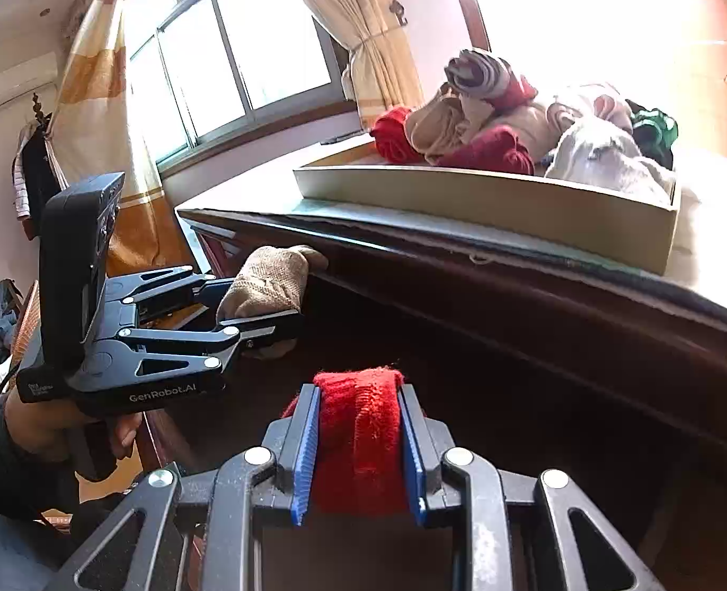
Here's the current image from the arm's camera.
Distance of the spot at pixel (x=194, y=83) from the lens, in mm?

Roughly 1563 mm from the viewpoint.

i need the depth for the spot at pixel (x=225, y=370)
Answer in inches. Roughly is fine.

The spot at pixel (x=225, y=370) sits about 6 in away.

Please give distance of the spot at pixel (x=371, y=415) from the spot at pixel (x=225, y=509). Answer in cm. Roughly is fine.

About 6 cm, straight-line.

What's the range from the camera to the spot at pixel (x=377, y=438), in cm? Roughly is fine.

10 cm.

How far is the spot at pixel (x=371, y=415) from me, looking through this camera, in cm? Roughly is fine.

Estimated at 10 cm.

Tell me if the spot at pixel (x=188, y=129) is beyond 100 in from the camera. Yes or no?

no

